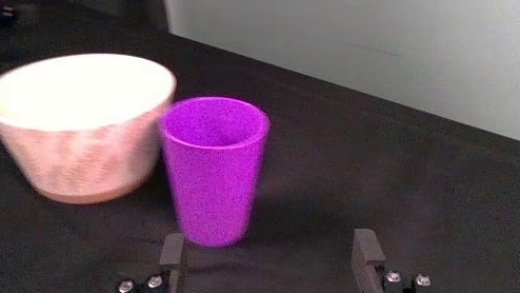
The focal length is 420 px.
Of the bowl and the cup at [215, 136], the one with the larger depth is the bowl.
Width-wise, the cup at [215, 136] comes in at 6 cm.
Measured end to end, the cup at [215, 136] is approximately 10 cm.
